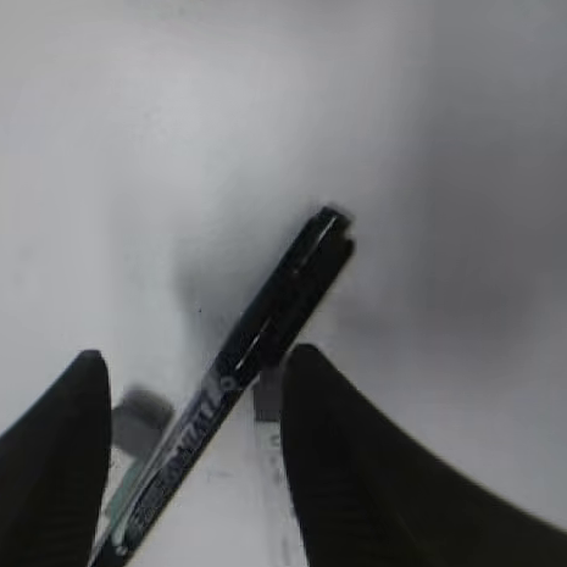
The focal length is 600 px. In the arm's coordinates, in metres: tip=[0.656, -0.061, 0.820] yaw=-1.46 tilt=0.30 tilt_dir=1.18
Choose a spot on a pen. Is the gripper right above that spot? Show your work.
Pen: pixel (273, 322)
Going straight down, the gripper lands at: (231, 330)
Offset right in the picture ≈ 0.010 m
Offset up in the picture ≈ 0.003 m
Picture right, in the arm's axes = (cos(yaw), sin(yaw)) = (cos(-1.46), sin(-1.46)) = (0.111, -0.994)
Picture up, in the arm's axes = (-sin(yaw), cos(yaw)) = (0.994, 0.111)
Move = offset right × picture right + offset up × picture up = 0.010 × (0.111, -0.994) + 0.003 × (0.994, 0.111) = (0.004, -0.010) m
Goal = tip + move = (0.656, -0.061) + (0.004, -0.010) = (0.660, -0.071) m
Length of the move = √(0.004² + (-0.010)²) = 0.011 m
Lined up (within 0.02 m)? 0.011 < 0.02, so yes
